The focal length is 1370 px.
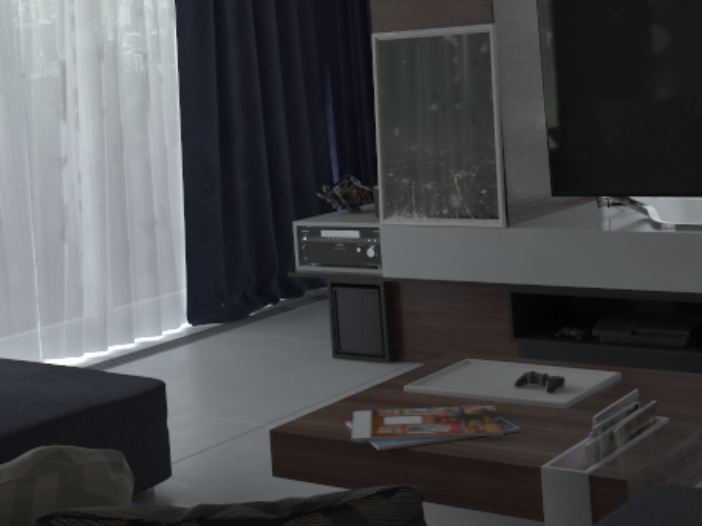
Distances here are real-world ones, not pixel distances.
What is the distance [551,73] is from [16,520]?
11.1ft

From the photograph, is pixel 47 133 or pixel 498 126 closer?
pixel 498 126

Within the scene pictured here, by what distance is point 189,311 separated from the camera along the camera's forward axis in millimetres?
6076

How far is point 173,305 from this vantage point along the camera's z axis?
5941mm

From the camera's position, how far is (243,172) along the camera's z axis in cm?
632

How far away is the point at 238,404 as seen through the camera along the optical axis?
15.3 ft

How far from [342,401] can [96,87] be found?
262 cm

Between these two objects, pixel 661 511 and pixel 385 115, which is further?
pixel 385 115

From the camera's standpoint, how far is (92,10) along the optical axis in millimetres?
5410

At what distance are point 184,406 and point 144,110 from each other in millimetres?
1514

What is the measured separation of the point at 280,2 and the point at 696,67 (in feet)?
8.26

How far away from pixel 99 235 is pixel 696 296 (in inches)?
92.4

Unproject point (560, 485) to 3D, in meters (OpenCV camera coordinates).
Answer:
(0.38, 0.40, 2.67)

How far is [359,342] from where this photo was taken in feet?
17.1

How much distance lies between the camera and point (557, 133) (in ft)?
15.9

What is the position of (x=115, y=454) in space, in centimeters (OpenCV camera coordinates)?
(-31, 25, 184)

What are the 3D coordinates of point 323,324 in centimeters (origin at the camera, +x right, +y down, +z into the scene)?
(-12, 25, 595)

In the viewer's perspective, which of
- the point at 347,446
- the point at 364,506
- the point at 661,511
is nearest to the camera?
the point at 364,506

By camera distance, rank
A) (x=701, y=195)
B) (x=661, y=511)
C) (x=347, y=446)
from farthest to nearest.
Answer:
(x=701, y=195), (x=347, y=446), (x=661, y=511)

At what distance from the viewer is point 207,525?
58.2 inches

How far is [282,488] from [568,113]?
1.78 metres

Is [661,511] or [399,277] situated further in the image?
[399,277]

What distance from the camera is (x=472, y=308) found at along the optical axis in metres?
4.98
